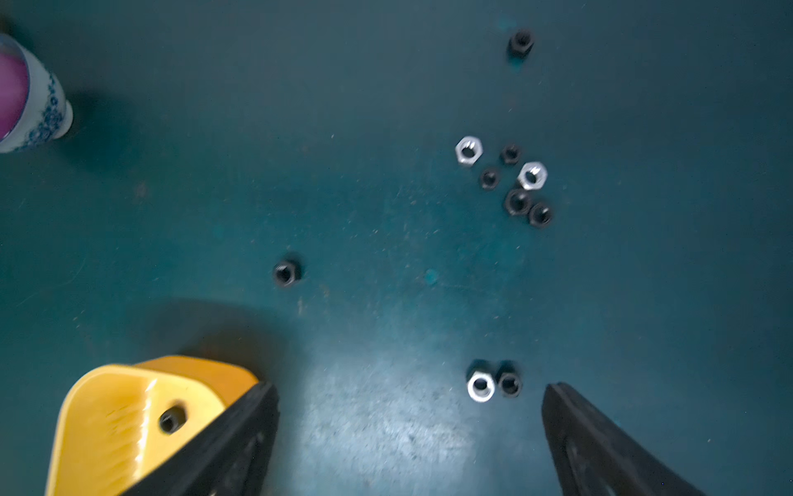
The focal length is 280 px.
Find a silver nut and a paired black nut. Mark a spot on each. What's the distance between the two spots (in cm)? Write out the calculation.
Silver nut: pixel (469, 147), depth ≈ 28.6 cm
Paired black nut: pixel (521, 42), depth ≈ 28.7 cm
Gap in the image plane ≈ 11.5 cm
Depth gap = 28.7 - 28.6 = 0.1 cm
Straight-line distance = sqrt(gap in the image plane^2 + depth gap^2) = sqrt(11.5^2 + 0.1^2) = 11.5 cm
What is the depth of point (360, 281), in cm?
29.1
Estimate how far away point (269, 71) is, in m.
0.32
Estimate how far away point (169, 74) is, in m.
0.33
